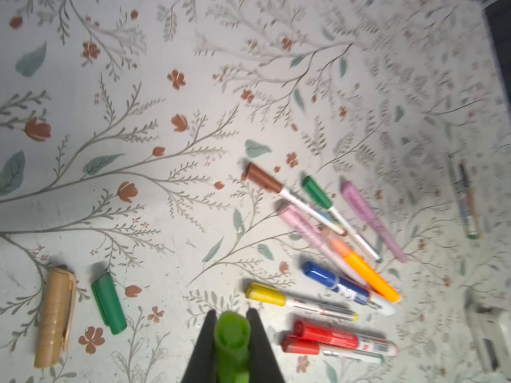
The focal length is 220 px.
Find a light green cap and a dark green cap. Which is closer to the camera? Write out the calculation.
Light green cap: at (231, 342), depth ≈ 7.1 cm
Dark green cap: at (108, 304), depth ≈ 16.0 cm
Depths: 7.1 < 16.0
Closer to the camera: light green cap
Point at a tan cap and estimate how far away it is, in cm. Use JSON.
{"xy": [55, 315], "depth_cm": 14.7}
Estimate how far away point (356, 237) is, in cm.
26.3
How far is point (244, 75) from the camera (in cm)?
23.6
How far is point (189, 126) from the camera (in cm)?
20.7
